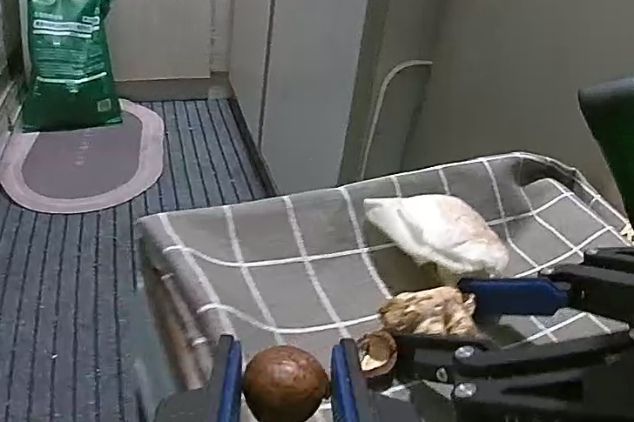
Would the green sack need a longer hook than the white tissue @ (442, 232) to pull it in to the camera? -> Yes.
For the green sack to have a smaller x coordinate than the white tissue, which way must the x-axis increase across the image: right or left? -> Right.
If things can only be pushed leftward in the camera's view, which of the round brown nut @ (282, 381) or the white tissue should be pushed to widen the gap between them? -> The round brown nut.
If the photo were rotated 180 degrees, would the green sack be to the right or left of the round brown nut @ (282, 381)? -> Right.
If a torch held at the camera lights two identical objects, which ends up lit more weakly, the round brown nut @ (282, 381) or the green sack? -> The green sack.
